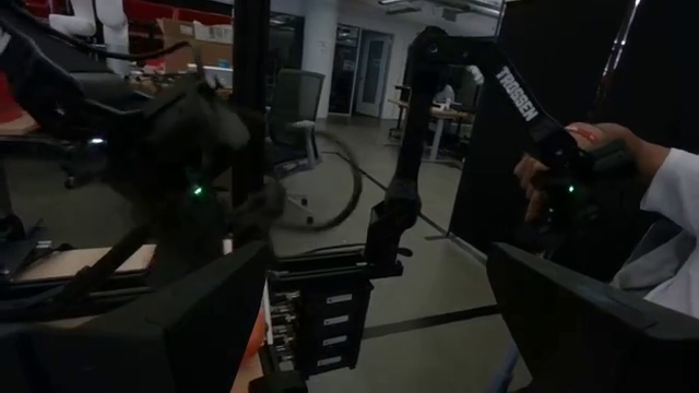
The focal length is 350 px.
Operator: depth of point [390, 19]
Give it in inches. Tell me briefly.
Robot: Point [390, 19] is at a depth of 194.2 inches.
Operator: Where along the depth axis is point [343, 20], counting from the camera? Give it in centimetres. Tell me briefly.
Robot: The distance from the camera to point [343, 20] is 484.8 centimetres.
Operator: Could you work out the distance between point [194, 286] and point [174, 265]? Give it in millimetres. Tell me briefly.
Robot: As the crow flies, point [194, 286] to point [174, 265] is 281 millimetres.
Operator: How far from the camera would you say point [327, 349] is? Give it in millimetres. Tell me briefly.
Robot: Looking through the camera, point [327, 349] is about 637 millimetres away.
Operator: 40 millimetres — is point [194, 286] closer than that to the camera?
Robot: No
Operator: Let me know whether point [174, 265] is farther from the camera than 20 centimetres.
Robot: Yes
